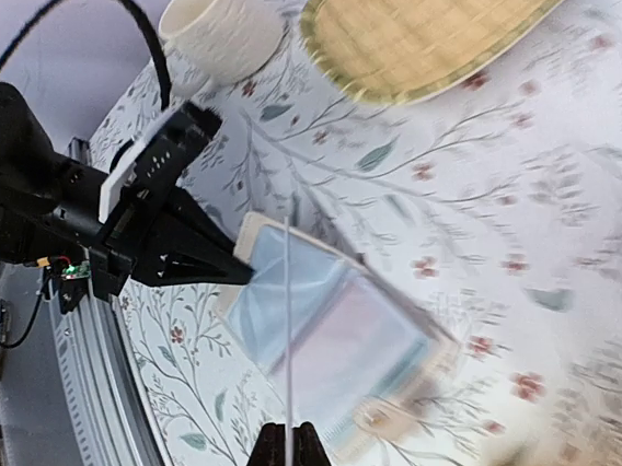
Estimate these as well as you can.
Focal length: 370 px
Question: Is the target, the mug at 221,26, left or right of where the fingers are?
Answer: left

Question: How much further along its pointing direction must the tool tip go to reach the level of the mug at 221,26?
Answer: 10.7 inches

